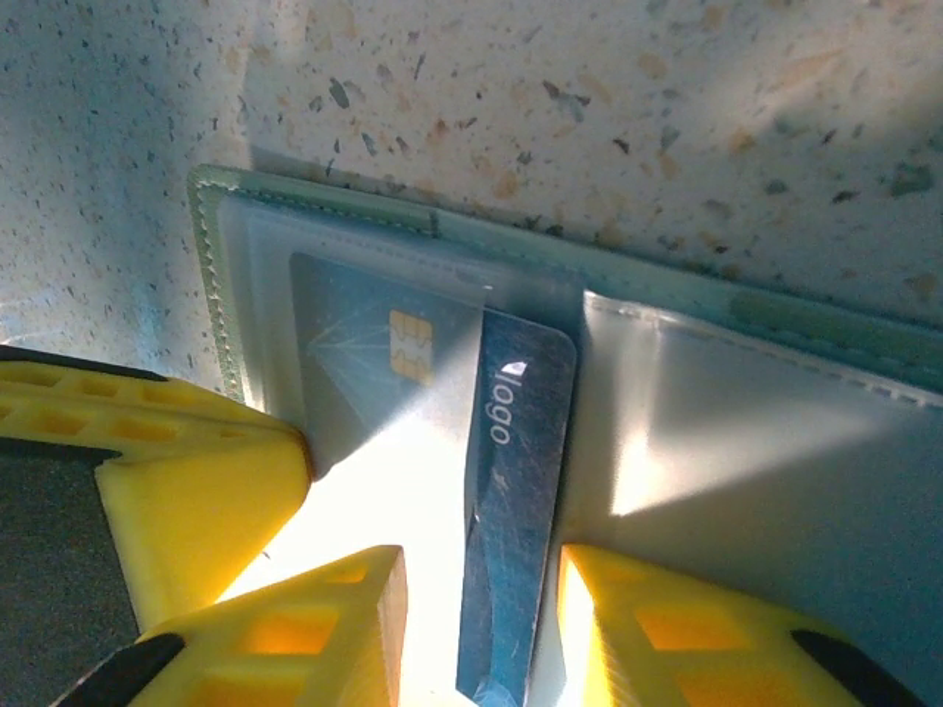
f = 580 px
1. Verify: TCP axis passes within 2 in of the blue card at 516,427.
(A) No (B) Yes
(B) Yes
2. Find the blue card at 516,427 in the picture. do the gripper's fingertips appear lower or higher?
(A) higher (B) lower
(B) lower
